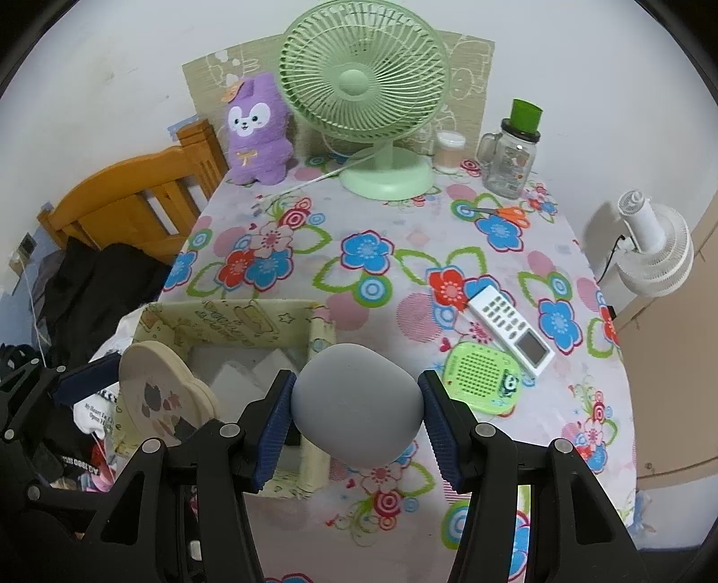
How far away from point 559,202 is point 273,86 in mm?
733

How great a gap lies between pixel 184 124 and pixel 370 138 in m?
0.449

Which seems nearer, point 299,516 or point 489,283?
point 299,516

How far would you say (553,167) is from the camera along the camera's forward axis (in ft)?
1.578

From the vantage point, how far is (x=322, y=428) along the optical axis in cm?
10.2

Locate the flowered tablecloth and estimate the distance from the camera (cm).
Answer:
(373,251), 37.4 cm

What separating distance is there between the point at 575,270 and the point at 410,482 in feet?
1.311

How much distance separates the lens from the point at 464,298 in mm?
328

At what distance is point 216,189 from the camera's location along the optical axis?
496 mm

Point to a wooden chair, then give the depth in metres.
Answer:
(130, 211), 0.579 metres

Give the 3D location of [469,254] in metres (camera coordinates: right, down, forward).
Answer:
(0.159, -0.074, 0.364)

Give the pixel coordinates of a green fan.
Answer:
(364, 90)

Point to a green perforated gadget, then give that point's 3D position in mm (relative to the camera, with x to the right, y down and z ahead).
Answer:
(485, 379), at (137, 78, 266)

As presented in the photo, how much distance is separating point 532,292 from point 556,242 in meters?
0.142

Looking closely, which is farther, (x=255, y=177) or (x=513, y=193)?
(x=255, y=177)

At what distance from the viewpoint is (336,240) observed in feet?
1.273

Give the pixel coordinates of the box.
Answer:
[251, 377]

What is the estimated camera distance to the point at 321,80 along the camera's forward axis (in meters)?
0.237

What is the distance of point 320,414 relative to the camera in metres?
0.102

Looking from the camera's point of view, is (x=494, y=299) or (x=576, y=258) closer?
(x=494, y=299)

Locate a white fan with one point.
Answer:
(651, 251)

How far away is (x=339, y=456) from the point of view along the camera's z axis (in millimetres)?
102

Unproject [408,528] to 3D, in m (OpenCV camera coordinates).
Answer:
(0.050, 0.213, 0.199)
